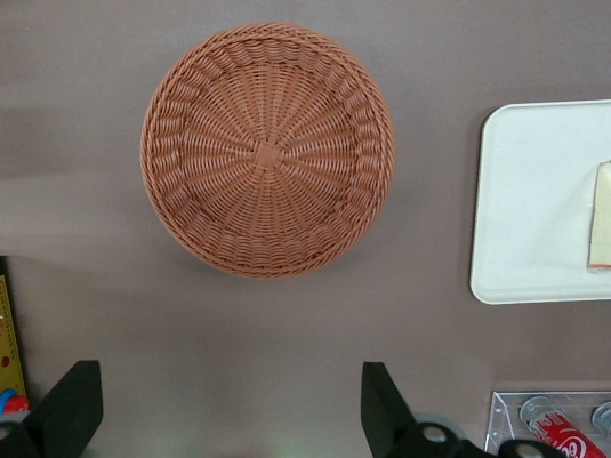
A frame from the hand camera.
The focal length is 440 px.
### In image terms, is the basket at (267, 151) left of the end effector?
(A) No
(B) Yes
(A)

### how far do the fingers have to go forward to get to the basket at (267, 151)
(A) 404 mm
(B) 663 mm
(A)

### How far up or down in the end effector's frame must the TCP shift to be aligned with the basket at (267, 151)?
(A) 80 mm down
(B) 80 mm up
(B)

